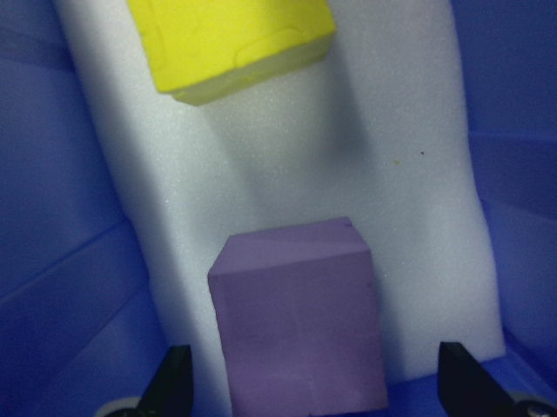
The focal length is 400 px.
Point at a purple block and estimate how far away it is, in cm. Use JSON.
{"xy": [297, 326], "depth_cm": 14.8}
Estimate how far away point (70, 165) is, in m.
0.17
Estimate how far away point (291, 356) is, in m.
0.15
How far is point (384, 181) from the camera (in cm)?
19.8
